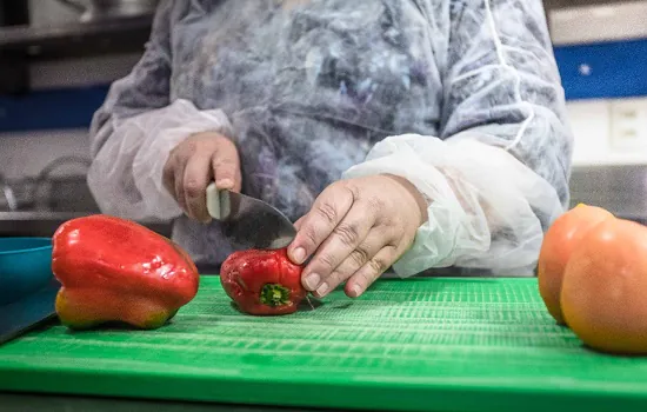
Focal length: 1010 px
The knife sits 90.0 cm from the camera.
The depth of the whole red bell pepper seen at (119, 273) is 79.6 cm.
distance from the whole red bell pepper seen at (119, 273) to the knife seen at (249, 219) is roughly 14.7 cm
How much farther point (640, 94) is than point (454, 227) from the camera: 21.9 cm.
